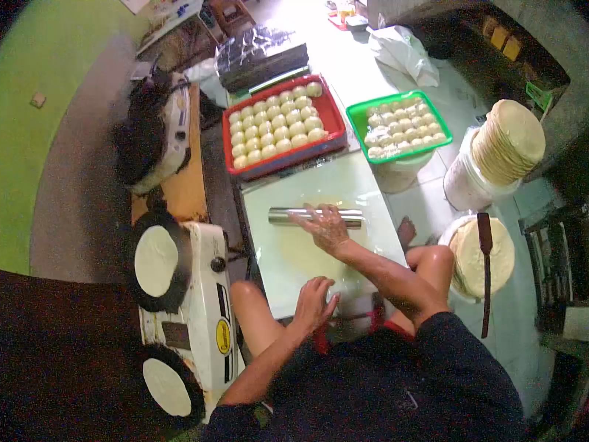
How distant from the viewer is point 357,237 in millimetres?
590

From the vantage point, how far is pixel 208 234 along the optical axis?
0.657 m

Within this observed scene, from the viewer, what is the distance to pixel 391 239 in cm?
55.6

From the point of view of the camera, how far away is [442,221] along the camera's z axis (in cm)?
99.5

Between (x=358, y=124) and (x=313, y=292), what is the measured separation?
1.988ft

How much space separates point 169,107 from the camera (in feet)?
2.780

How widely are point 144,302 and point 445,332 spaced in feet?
2.759

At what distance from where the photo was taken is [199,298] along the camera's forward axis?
1.957 ft

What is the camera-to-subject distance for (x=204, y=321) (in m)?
0.570

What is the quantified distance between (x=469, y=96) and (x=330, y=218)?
1375 mm

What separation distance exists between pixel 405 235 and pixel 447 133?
0.521 meters

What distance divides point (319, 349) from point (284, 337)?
83mm

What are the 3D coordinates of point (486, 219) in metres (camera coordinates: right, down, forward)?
(0.581, -0.006, 0.505)

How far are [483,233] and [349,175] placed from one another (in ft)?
1.516

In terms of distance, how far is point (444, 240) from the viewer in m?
0.643

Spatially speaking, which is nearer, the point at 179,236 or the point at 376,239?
the point at 376,239

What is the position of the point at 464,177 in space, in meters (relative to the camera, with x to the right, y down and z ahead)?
(0.674, -0.174, 0.702)

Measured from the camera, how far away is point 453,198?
0.880 metres

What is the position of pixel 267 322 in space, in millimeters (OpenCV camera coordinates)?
(-75, 282, 583)
